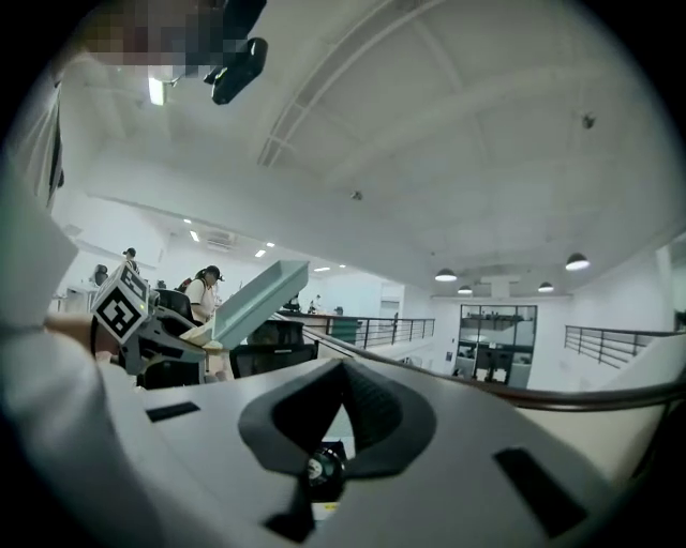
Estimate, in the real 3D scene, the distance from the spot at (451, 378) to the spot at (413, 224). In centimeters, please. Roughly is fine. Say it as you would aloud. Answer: three hundred ninety-five centimetres
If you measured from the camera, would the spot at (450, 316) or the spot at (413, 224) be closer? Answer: the spot at (413, 224)
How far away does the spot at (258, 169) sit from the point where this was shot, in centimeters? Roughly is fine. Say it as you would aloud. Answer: two hundred twenty-three centimetres
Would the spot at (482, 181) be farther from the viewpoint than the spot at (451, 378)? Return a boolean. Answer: true
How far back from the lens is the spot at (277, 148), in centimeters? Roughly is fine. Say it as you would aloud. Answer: one hundred ninety-five centimetres
